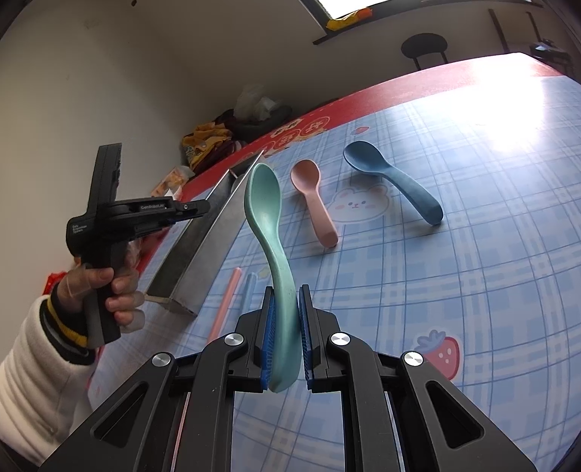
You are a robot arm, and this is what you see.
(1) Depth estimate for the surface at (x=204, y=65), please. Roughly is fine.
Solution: I'd estimate 43 in.
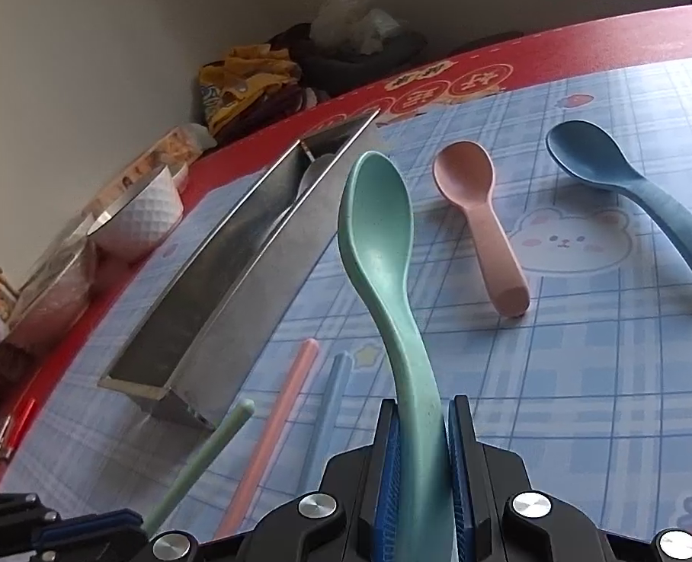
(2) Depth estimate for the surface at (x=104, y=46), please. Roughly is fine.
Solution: I'd estimate 36 in.
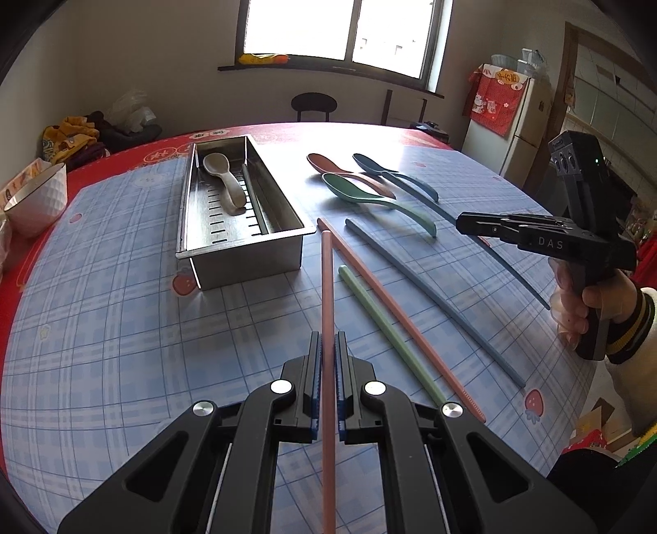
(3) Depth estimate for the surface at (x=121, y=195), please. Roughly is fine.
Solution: I'd estimate 11 in.
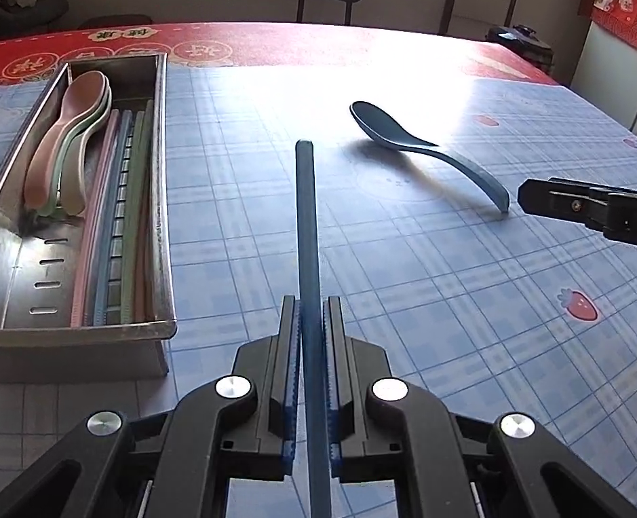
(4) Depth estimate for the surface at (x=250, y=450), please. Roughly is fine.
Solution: I'd estimate 3 in.
